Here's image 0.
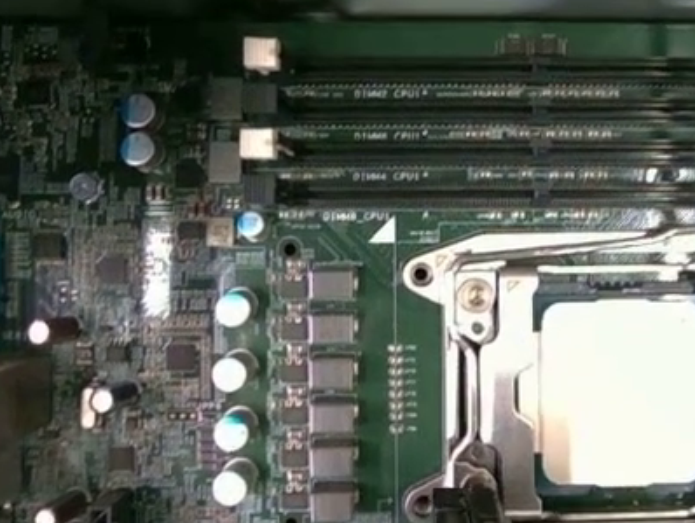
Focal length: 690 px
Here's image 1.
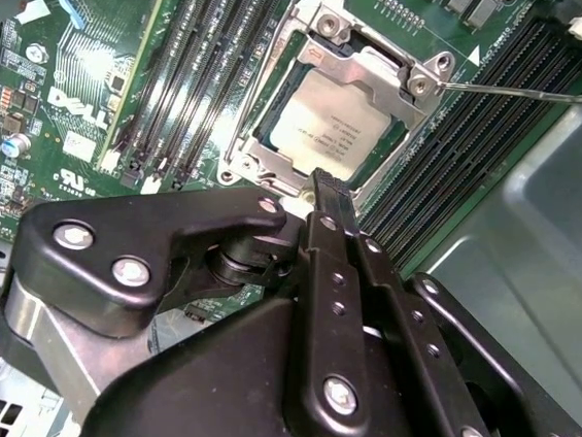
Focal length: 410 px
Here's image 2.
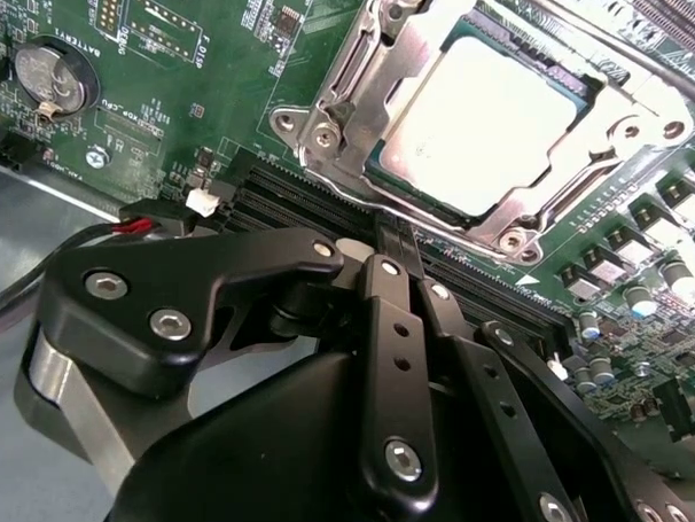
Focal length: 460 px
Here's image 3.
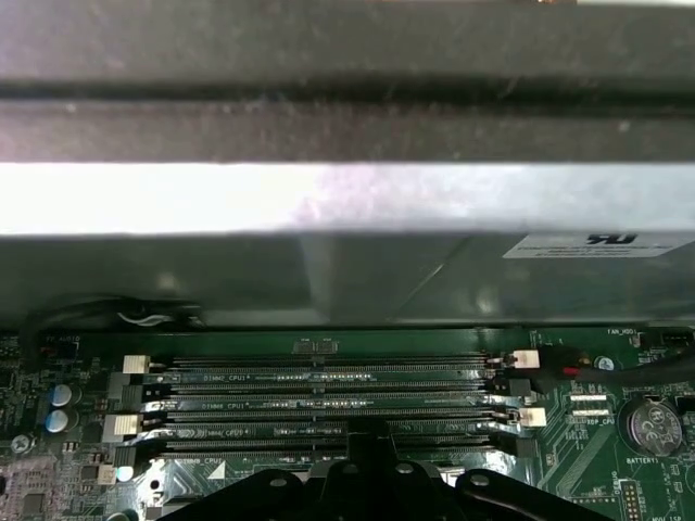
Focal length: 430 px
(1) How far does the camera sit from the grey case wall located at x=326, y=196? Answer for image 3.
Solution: 3.0 cm
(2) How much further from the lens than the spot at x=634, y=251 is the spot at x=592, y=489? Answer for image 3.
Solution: 8.3 cm
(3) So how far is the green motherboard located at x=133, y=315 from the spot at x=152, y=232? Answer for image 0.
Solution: 2.1 cm
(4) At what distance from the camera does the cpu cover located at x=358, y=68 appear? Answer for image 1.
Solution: 15.9 cm
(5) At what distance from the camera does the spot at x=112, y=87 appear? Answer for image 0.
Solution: 17.5 cm
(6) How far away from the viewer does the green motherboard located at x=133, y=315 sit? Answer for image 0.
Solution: 17.5 cm
